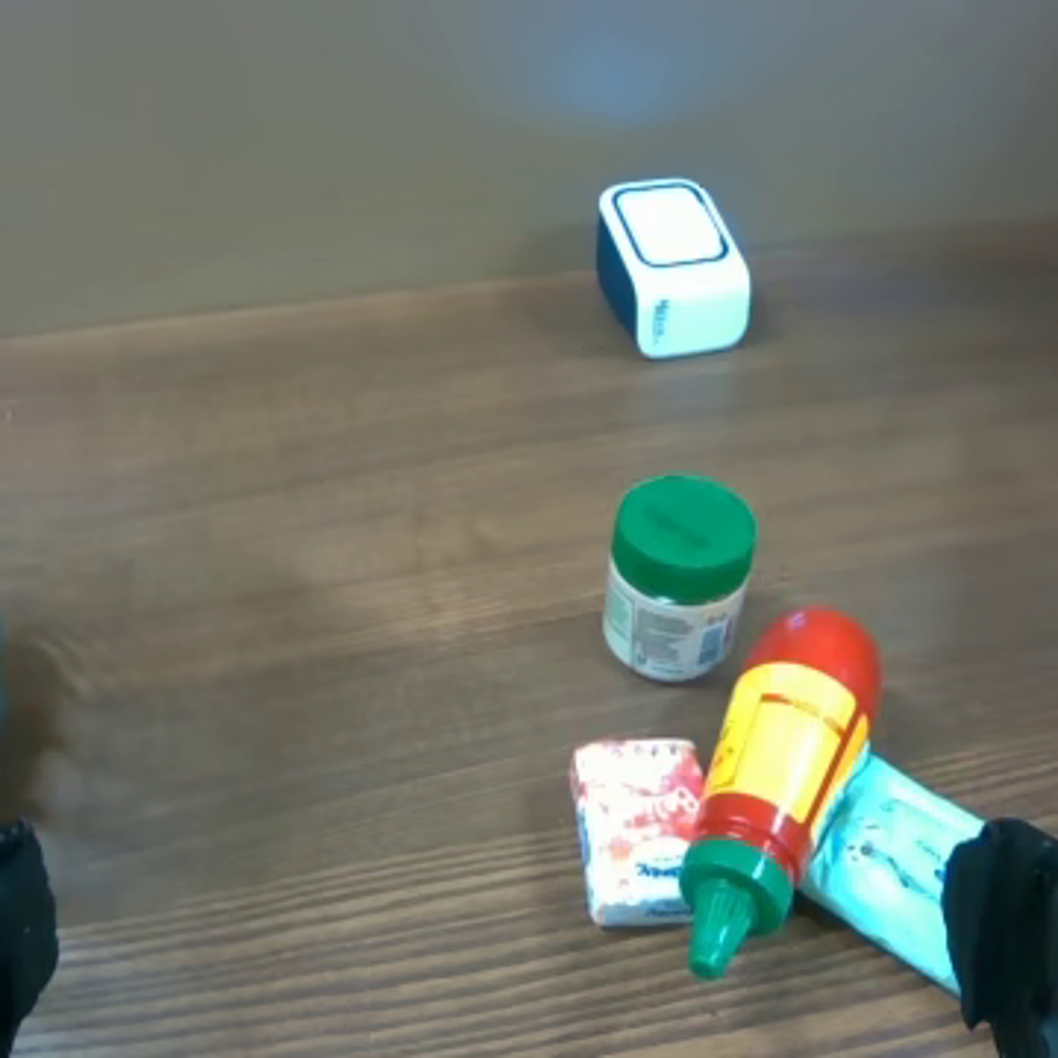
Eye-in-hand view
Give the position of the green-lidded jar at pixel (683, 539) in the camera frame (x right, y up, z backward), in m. 0.077, -0.003, -0.439
